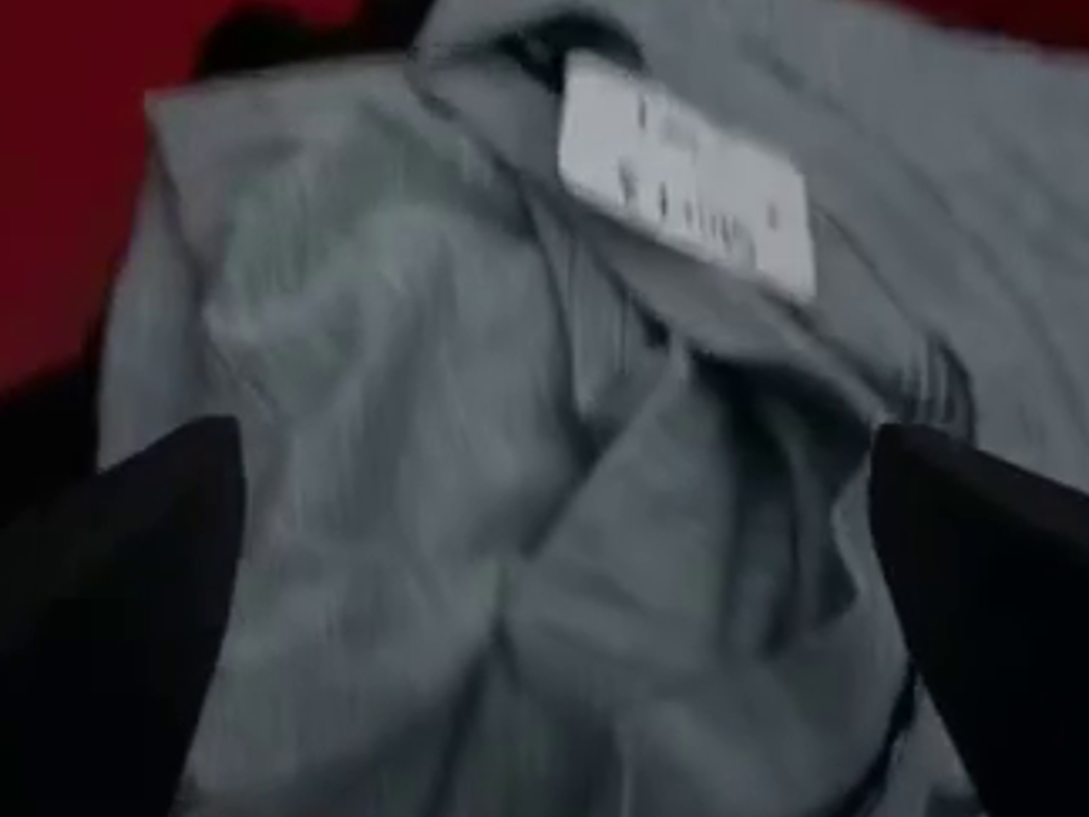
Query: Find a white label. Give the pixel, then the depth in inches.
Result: (687, 176), 7.3 in
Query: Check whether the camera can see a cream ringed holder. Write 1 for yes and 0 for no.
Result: 0
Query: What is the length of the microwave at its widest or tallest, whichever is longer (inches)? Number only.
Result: microwave not found
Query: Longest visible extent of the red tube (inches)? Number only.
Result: not in frame
